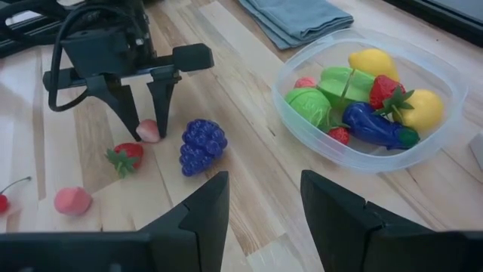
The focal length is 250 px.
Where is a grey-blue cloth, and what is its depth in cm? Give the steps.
Pixel: (296, 21)
Edge pixels: (259, 24), (350, 24)
Size in the image = 350 - 259 = 91 px
Real size ≈ 14.9 cm
Depth = focal length · real size / size in the image = 250 · 14.9 / 91 = 40.9 cm
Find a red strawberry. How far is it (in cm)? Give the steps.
Pixel: (124, 157)
Edge pixels: (120, 144), (134, 171)
Size in the image = √((134 - 120)² + (171 - 144)²) = 30 px
Real size ≈ 3.6 cm
Depth = focal length · real size / size in the image = 250 · 3.6 / 30 = 30.0 cm
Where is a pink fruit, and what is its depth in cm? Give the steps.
Pixel: (146, 129)
Edge pixels: (144, 120), (150, 142)
Size in the image = √((150 - 144)² + (142 - 120)²) = 23 px
Real size ≈ 2.8 cm
Depth = focal length · real size / size in the image = 250 · 2.8 / 23 = 30.4 cm
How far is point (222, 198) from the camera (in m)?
0.086
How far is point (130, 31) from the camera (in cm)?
24.3
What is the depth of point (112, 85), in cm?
27.6
